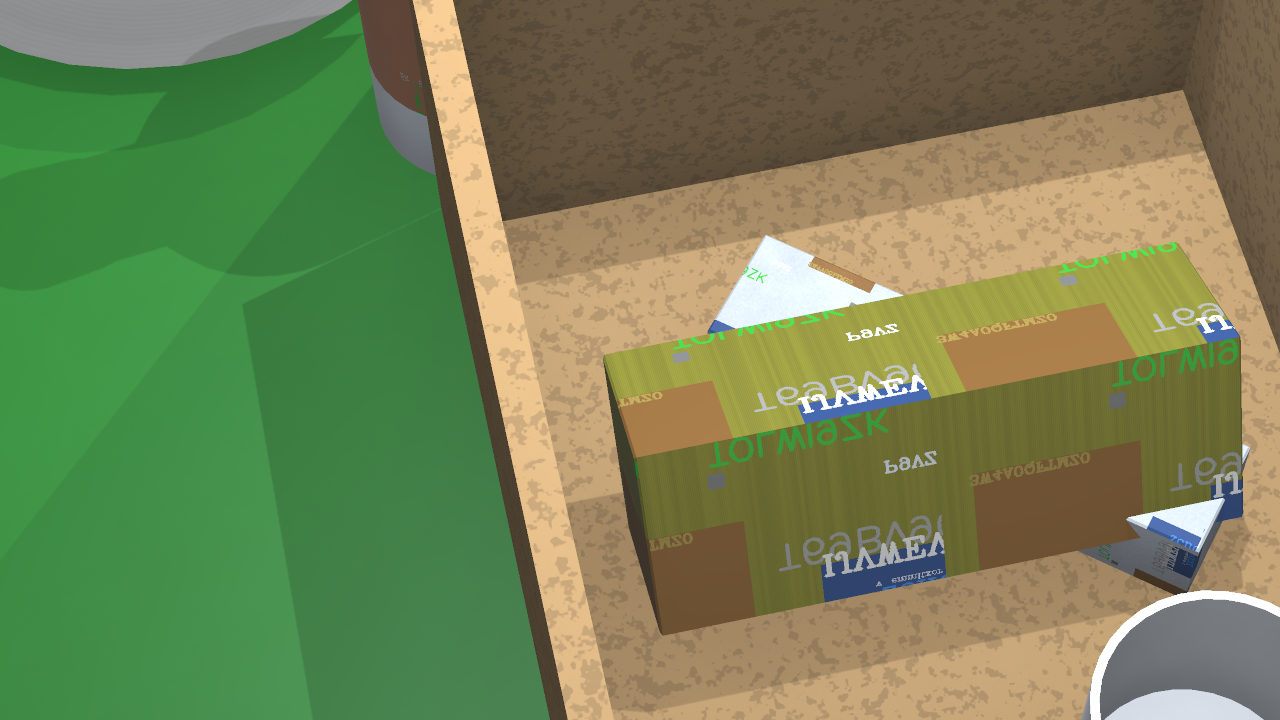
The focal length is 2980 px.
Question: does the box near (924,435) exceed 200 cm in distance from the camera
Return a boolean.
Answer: False

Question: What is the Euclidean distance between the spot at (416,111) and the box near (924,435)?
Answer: My estimate is 24 cm.

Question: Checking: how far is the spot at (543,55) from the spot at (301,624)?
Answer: I get 22 cm.

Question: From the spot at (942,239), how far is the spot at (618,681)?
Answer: Approximately 21 cm.

